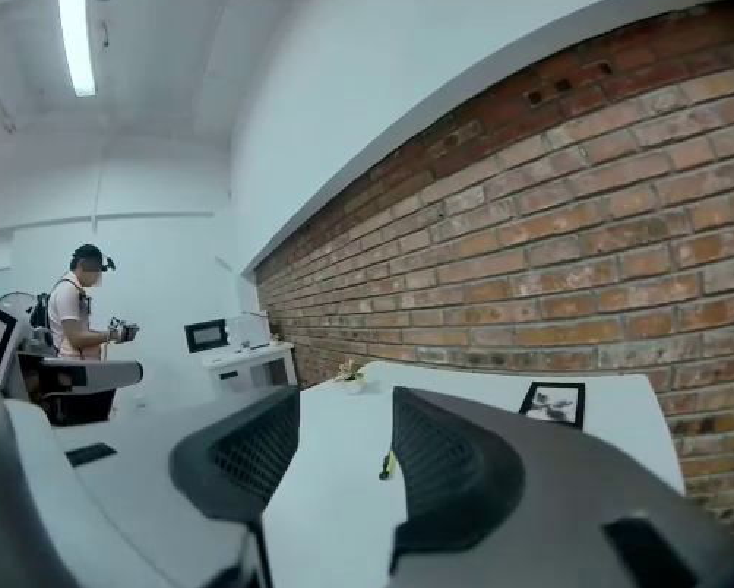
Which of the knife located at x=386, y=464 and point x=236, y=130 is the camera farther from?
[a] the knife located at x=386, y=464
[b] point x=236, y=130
b
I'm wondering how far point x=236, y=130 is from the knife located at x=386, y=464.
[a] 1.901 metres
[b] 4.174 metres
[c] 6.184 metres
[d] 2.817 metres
d
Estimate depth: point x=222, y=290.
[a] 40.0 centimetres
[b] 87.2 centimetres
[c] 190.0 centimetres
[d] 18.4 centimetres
c
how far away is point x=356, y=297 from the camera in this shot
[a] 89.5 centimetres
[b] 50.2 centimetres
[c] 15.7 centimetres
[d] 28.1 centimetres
a
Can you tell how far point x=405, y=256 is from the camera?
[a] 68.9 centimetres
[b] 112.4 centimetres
a
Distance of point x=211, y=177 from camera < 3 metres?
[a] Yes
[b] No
a
